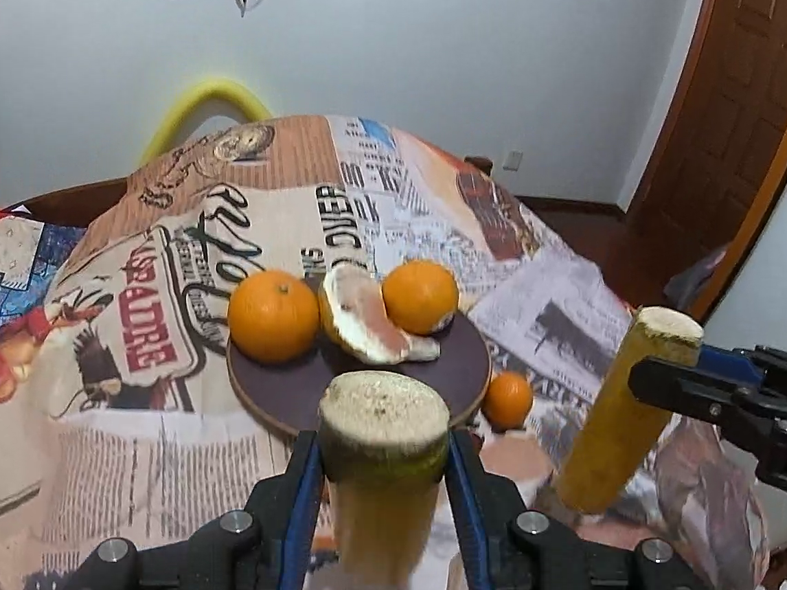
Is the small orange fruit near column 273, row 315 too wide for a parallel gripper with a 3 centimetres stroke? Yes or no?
Yes
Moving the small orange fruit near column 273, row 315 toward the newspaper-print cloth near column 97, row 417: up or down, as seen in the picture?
Down
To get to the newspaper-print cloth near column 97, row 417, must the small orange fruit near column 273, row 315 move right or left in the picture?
Left
